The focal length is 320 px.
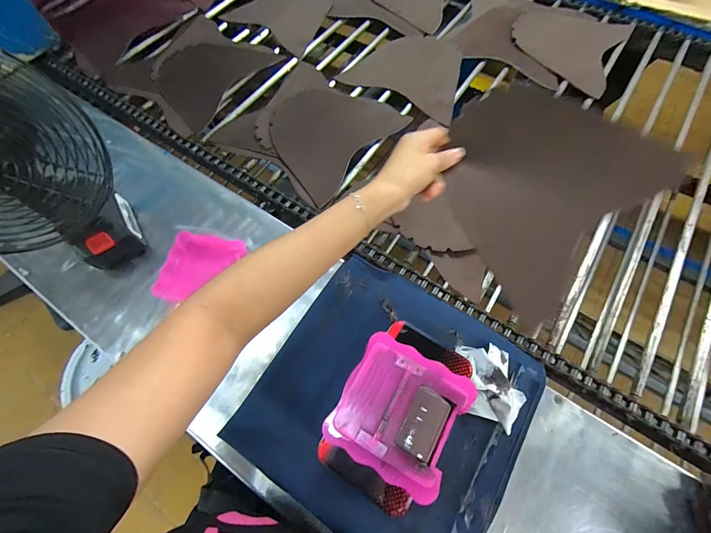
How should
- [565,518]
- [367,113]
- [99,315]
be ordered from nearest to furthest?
1. [565,518]
2. [99,315]
3. [367,113]

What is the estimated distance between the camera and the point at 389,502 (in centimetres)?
28.6

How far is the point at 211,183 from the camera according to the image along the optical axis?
54.8cm

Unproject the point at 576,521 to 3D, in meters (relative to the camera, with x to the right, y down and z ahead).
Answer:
(0.244, 0.282, 0.356)

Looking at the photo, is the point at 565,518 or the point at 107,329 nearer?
the point at 565,518

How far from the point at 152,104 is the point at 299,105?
310 mm

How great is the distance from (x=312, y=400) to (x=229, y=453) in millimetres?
115

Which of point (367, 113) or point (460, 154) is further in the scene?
point (367, 113)

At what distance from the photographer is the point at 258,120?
0.624 m

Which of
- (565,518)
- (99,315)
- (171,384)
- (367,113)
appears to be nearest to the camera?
(171,384)

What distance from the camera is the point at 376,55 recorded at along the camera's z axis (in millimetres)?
709

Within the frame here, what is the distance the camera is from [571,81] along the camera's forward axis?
646 millimetres

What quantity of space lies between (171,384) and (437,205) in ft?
1.391

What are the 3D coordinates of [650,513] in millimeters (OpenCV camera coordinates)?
(327, 274, 358)

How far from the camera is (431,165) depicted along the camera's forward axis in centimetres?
35.2

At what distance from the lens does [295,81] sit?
2.198ft

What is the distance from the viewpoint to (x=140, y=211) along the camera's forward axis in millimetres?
550

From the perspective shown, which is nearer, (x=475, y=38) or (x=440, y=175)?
(x=440, y=175)

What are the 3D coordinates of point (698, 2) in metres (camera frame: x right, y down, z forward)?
(0.733, -0.564, 0.690)

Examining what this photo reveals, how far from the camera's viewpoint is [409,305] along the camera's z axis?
0.450 meters

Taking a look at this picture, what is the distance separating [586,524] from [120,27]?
1264 mm

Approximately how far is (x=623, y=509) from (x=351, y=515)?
302 mm

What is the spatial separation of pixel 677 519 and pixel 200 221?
0.720m
